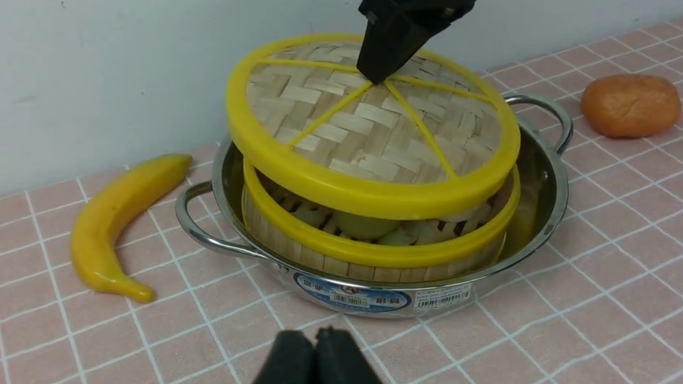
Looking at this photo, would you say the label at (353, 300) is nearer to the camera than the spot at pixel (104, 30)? yes
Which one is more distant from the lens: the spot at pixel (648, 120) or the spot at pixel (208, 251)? the spot at pixel (648, 120)
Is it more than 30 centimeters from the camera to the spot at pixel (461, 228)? yes
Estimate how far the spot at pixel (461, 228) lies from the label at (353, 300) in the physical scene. 8.9 centimeters
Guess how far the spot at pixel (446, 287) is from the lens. 42.8 centimeters
